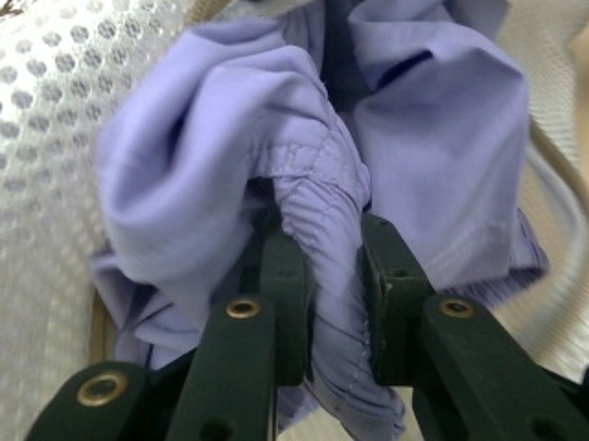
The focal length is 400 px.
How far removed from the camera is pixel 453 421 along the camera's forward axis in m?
0.06

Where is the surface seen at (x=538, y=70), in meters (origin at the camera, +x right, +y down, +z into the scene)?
(0.131, -0.081, 0.215)

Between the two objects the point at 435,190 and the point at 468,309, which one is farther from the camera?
the point at 435,190

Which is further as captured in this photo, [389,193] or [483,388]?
[389,193]

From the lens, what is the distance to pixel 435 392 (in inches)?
2.60

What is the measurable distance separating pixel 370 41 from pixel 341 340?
0.252ft

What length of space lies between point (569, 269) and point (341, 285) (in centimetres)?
14.0

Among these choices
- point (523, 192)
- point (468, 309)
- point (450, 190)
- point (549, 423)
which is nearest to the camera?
point (549, 423)

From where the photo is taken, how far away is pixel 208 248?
0.282 feet

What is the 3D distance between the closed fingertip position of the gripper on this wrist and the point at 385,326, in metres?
0.04

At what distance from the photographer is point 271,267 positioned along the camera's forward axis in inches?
2.99

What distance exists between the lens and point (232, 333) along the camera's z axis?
62mm

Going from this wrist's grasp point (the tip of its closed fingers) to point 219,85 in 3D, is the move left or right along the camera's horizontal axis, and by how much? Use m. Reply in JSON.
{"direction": "left", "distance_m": 0.023}

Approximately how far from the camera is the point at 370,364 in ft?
0.26

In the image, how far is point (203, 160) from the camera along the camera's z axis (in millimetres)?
77

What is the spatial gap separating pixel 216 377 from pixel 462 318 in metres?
0.04

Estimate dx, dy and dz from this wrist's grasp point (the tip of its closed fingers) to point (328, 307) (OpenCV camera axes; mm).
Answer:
(-1, 10, -34)

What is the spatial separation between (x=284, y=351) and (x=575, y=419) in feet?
0.14

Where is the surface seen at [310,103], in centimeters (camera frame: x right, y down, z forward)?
(0.3, -2.6, 9.0)

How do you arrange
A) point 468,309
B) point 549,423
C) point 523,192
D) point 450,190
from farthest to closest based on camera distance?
point 523,192
point 450,190
point 468,309
point 549,423

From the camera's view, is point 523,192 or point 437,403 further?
point 523,192

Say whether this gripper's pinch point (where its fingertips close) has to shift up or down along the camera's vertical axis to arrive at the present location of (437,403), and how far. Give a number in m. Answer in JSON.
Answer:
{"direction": "down", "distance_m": 0.022}

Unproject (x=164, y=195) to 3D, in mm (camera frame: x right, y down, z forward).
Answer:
(-25, -5, 77)

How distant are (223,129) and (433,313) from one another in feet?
0.17

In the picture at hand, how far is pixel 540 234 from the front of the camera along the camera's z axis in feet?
0.57

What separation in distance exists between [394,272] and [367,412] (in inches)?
1.16

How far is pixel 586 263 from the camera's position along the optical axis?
17.3 cm
